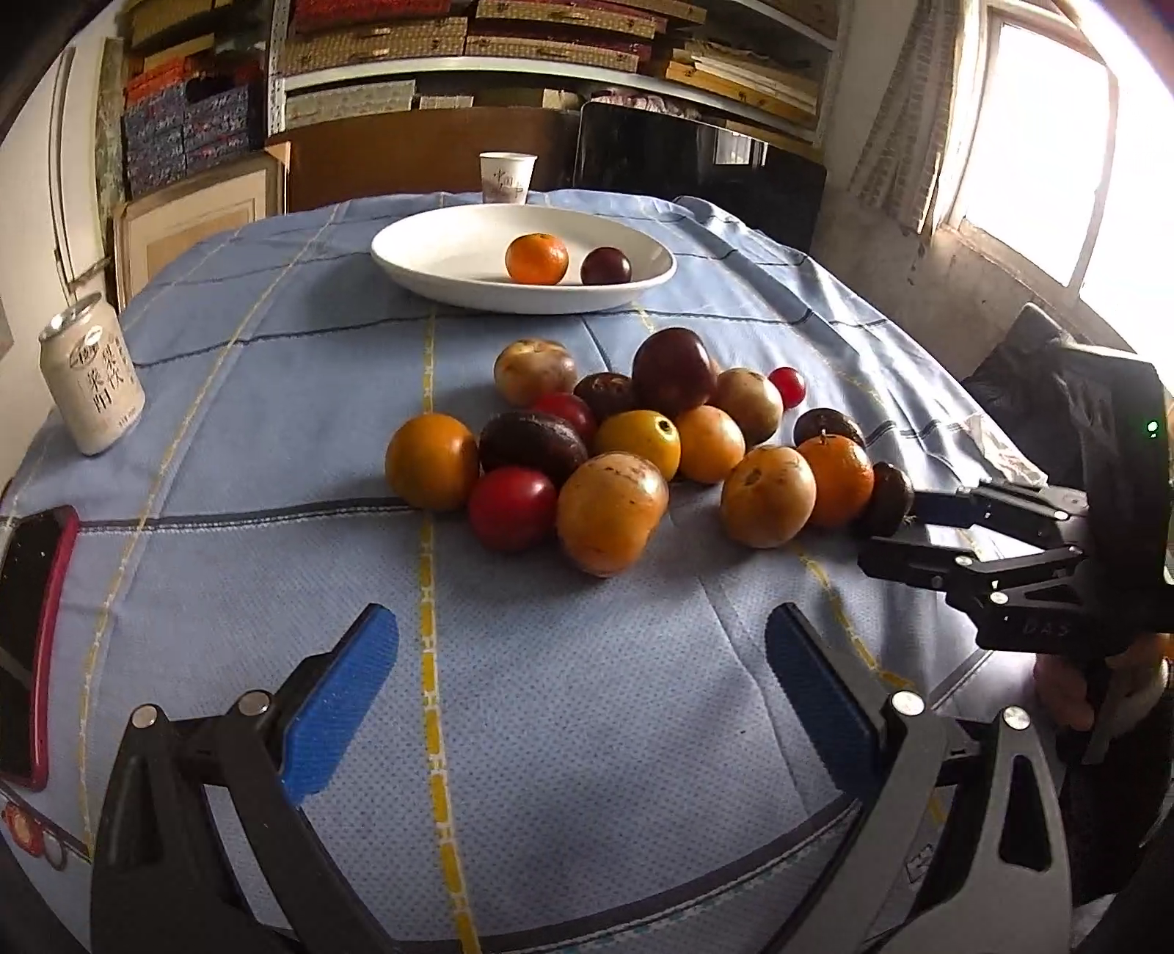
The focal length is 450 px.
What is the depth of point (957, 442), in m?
0.29
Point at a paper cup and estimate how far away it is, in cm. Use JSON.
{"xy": [507, 173], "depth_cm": 45.2}
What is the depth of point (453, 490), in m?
0.16
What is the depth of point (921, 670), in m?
0.14
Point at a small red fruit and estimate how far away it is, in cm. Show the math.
Position in the image: (515, 501)
Edge pixels: (512, 466), (512, 552)
Span in pixels = 552 − 466 = 86 px
Physical span ≈ 3.1 cm
Depth = focal length × physical span / span in pixels = 450 × 3.1 / 86 = 16.2 cm
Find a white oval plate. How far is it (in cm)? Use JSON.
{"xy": [446, 256], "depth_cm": 36.1}
